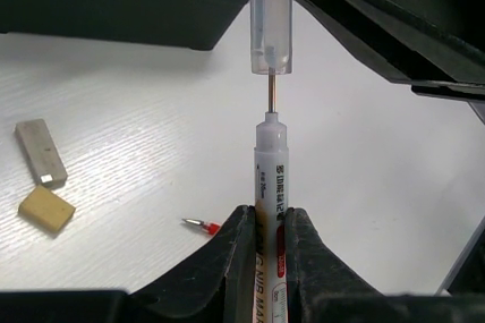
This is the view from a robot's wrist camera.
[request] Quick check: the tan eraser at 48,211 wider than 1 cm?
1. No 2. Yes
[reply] 2
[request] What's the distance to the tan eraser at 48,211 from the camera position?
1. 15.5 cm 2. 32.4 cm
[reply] 2
